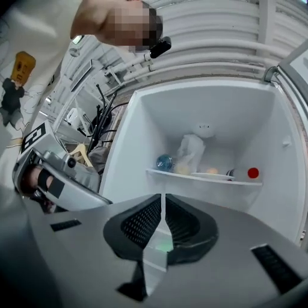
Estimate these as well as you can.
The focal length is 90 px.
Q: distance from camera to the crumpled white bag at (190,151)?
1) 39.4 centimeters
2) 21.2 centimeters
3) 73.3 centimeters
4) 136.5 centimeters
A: 1
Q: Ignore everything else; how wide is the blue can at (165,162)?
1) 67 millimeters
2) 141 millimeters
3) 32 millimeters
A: 1
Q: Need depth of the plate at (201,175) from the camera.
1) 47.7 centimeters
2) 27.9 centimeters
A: 2
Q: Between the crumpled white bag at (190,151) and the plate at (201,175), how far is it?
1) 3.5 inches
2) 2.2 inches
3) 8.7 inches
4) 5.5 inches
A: 4
